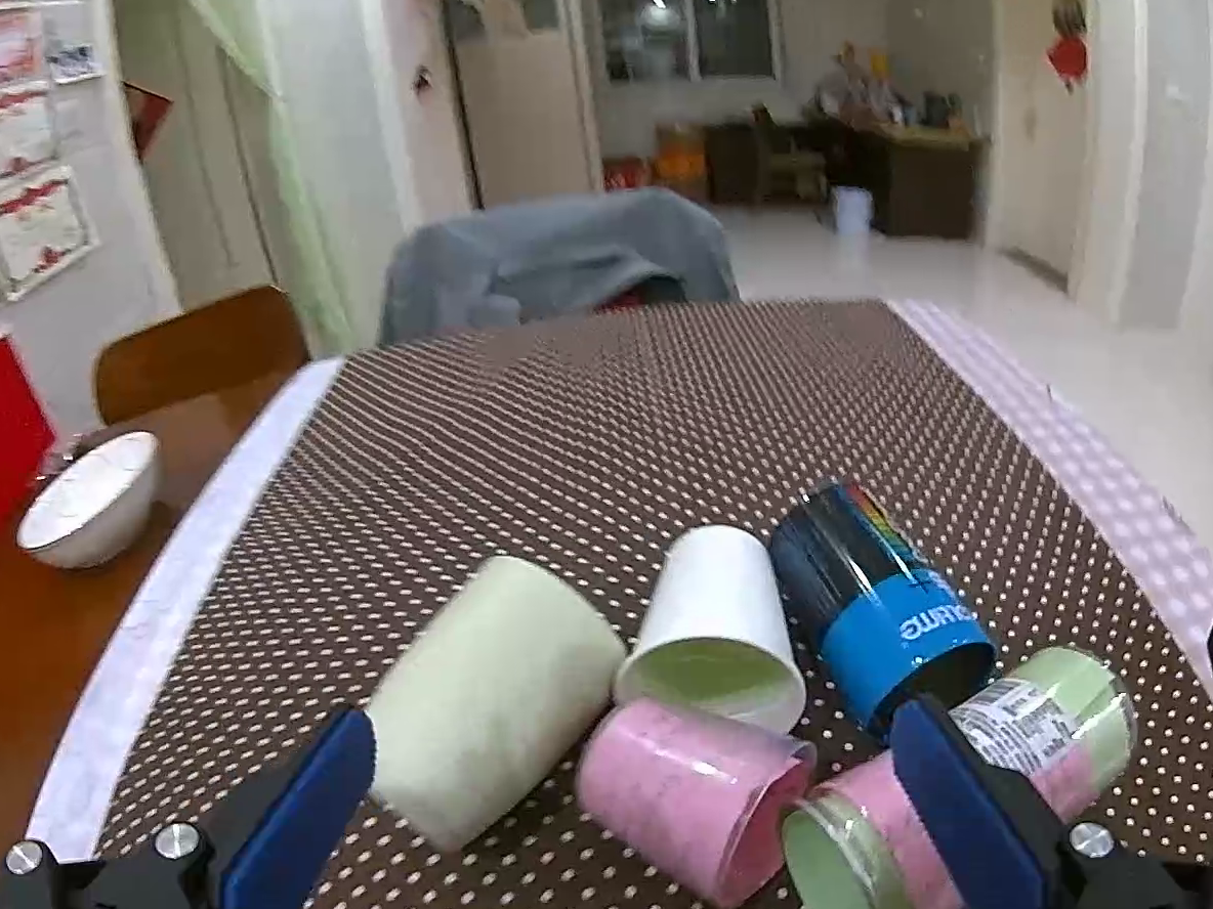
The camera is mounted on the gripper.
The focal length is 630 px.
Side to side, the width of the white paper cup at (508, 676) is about seven centimetres.
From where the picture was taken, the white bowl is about forty-six centimetres away.
